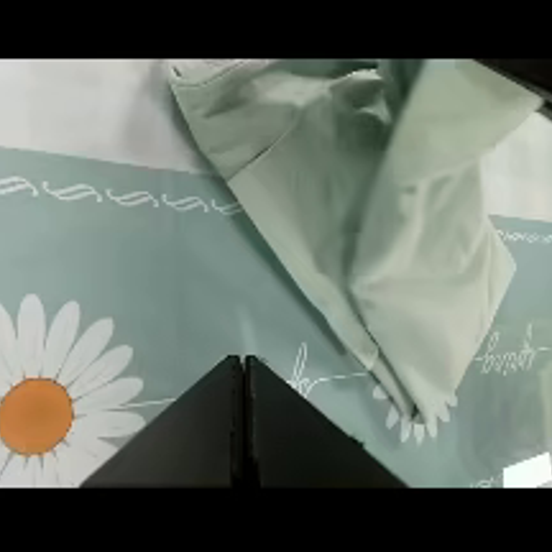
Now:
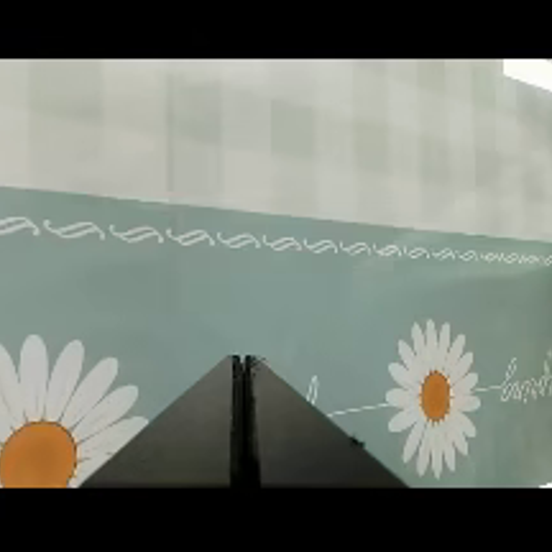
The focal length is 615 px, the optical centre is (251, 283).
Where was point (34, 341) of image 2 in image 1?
[32, 300]
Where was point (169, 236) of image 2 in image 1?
[164, 201]
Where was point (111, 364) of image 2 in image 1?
[106, 324]
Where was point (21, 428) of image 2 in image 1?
[19, 384]
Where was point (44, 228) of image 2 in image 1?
[42, 190]
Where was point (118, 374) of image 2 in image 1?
[113, 335]
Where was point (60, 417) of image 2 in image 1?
[57, 375]
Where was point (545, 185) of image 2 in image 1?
[531, 163]
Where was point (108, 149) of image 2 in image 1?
[106, 113]
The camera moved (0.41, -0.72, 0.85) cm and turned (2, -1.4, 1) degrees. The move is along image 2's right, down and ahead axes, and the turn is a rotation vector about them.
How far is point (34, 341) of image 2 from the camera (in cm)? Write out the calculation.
Match in image 1: (32, 300)
Lens distortion: small
Corrected for the turn = (32, 300) rotated by (-2, 1.4, -1) degrees = (49, 325)
Parallax in y = 325 - 341 = -16 px
Pixels from centre = 325 - 283 = 42 px
Depth = (focal length · move down - pixels from centre · move ahead) / parallax = (615 · (-0.72) - 42 · 0.85) / (-16) = (-442.8 - 35.7) / (-16) = -478.5 / (-16) = 29.9 cm
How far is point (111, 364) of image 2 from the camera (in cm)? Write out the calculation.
Match in image 1: (106, 324)
Lens distortion: small
Corrected for the turn = (106, 324) rotated by (-2, 1.4, -1) degrees = (122, 348)
Parallax in y = 348 - 364 = -16 px
Pixels from centre = 348 - 283 = 65 px
Depth = (focal length · move down - pixels from centre · move ahead) / parallax = (615 · (-0.72) - 65 · 0.85) / (-16) = (-442.8 - 55.25) / (-16) = -498.05 / (-16) = 31.1 cm
